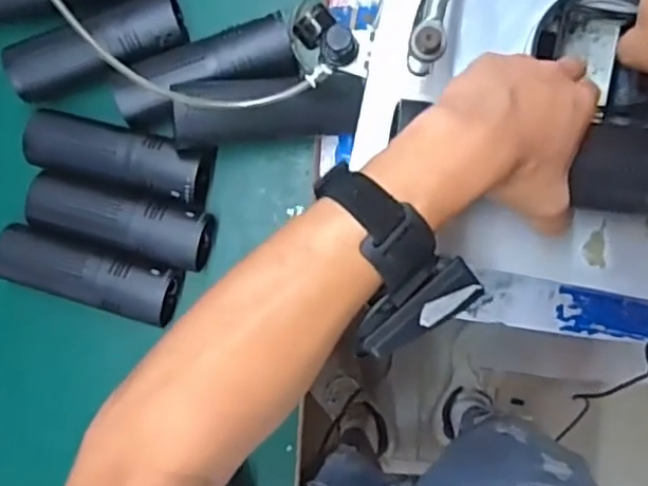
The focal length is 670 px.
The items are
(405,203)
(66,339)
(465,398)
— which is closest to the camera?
(405,203)

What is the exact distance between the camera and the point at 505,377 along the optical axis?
1.324 metres

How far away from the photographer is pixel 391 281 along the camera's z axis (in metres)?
0.330

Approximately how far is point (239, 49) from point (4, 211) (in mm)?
290

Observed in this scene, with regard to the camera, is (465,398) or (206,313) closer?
(206,313)

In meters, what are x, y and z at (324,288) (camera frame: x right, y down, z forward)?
(-0.001, 0.022, 0.314)

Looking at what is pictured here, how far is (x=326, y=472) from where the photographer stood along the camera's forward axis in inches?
28.81

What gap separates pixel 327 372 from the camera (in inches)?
49.22

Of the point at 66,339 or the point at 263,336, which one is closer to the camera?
the point at 263,336

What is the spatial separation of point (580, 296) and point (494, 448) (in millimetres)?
184

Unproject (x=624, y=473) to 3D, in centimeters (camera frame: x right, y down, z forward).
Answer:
(55.9, 43.4, 130.1)

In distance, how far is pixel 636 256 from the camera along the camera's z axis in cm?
46.3

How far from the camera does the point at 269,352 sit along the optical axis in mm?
305

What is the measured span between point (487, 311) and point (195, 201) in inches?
11.12

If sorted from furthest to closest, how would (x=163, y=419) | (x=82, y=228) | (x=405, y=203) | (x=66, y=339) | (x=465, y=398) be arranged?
1. (x=465, y=398)
2. (x=66, y=339)
3. (x=82, y=228)
4. (x=405, y=203)
5. (x=163, y=419)

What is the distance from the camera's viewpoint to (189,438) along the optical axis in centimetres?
28.7

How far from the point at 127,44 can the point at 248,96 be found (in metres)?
0.118

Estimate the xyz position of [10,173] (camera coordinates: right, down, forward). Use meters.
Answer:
(-0.316, -0.069, 0.656)

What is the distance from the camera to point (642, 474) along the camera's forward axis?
1.308m

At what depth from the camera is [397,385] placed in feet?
4.474

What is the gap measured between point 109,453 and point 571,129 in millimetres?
290

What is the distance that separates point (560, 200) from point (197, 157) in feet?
1.011

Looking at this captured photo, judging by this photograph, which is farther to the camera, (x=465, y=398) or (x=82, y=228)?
(x=465, y=398)
